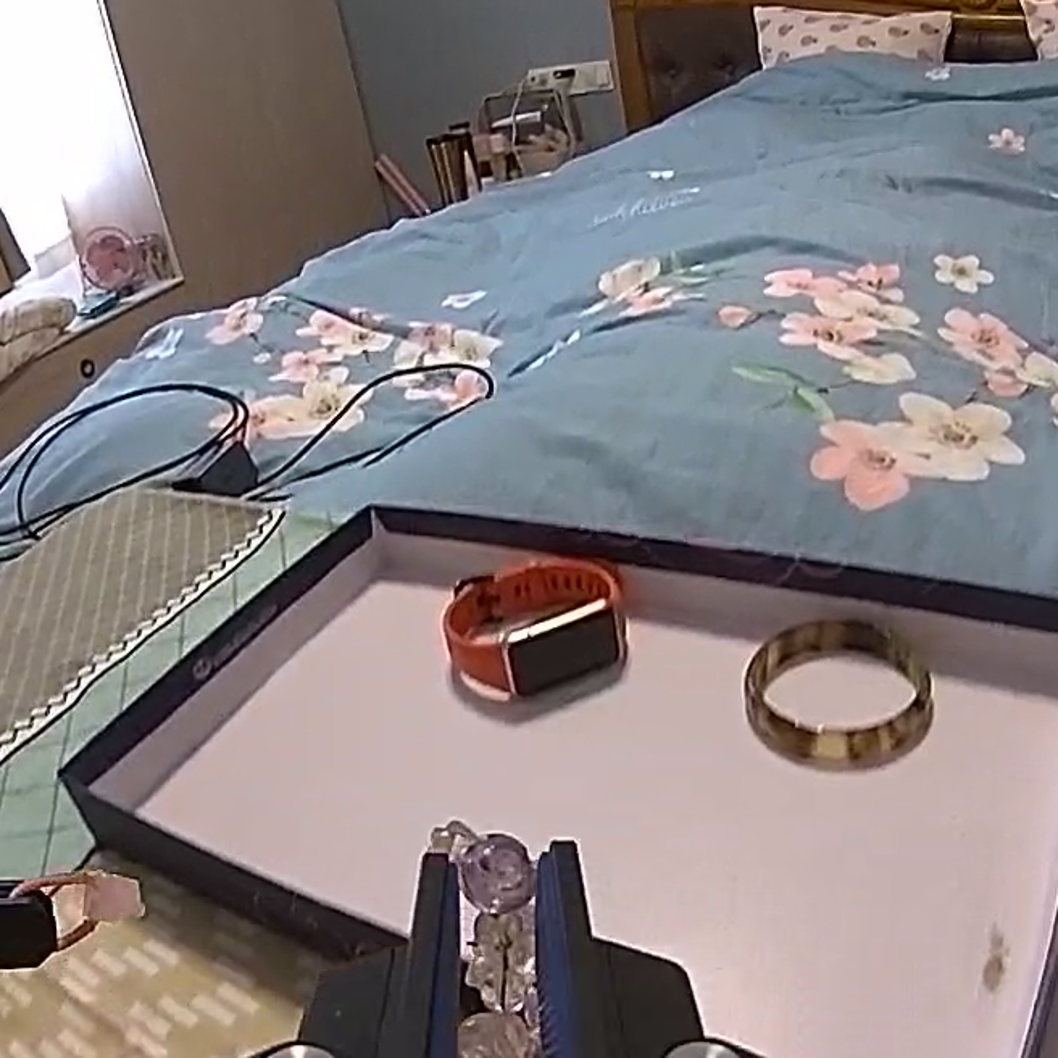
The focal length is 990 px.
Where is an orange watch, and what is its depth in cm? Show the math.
Position in the image: (560, 624)
Edges: (449, 651), (623, 604)
Size in pixels = sqrt((623 - 449)^2 + (651 - 604)^2) = 180 px
True size: about 6.3 cm
Depth = focal length * true size / size in pixels = 990 * 6.3 / 180 = 34.6 cm
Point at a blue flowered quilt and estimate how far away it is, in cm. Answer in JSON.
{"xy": [1052, 326], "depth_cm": 73.7}
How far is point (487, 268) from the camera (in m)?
1.21
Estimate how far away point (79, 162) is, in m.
2.36
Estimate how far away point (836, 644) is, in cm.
33.2
